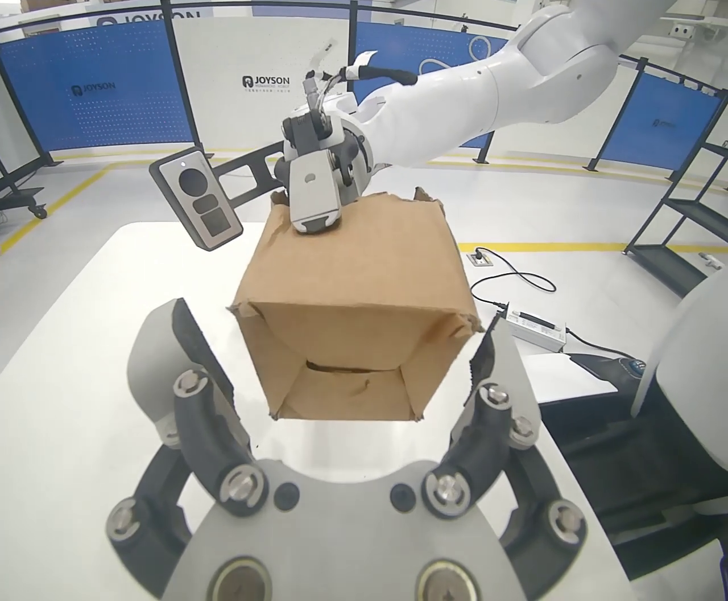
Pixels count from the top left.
**Question:** If you measured straight from the carton near (347, 284) to pixel (110, 108) with a ruler, what would you get?
**Answer:** 3.43 meters.

**Question:** If you measured straight from pixel (118, 205) to pixel (89, 548) with a ruler, what would you get?
**Answer:** 2.38 meters.

**Question:** If you measured straight from pixel (607, 242) to pixel (202, 118) with a ruler, what would you get?
**Answer:** 3.42 meters.

**Question:** If you measured straight from pixel (484, 40) to pixel (347, 41) with a ruler, what would you get?
**Answer:** 1.19 meters.

**Question:** Is pixel (607, 242) or is pixel (484, 40) the farther one from the camera?
**Answer:** Pixel (484, 40).

**Question:** What is the distance between the camera and pixel (89, 548)?
**Answer:** 0.18 meters.

**Question:** quick q: pixel (347, 41) farther from cam than the carton near (347, 284)?
**Answer:** Yes.

**Question:** Estimate the distance between the camera and pixel (202, 118).
**Answer:** 2.37 meters.

